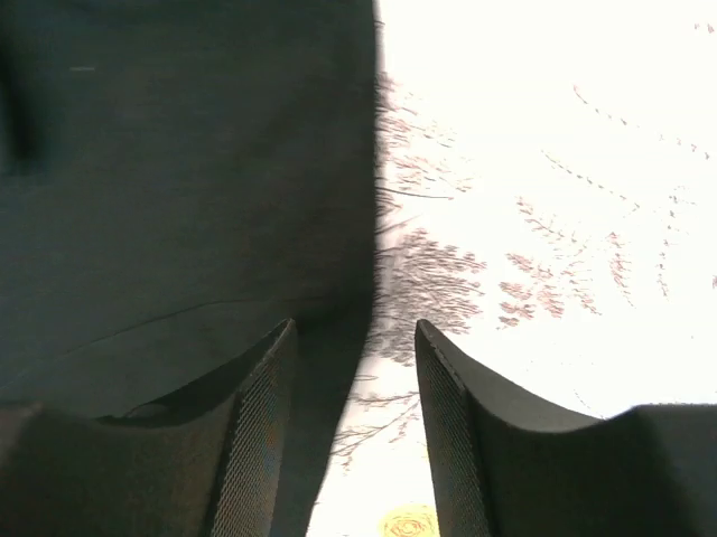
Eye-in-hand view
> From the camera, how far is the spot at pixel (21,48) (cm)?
About 12.7 cm.
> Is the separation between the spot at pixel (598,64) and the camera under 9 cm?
no
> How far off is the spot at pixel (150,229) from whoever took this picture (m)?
That's 0.152 m.
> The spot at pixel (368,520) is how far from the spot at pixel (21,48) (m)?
The distance is about 0.235 m.
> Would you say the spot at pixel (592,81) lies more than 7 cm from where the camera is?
yes
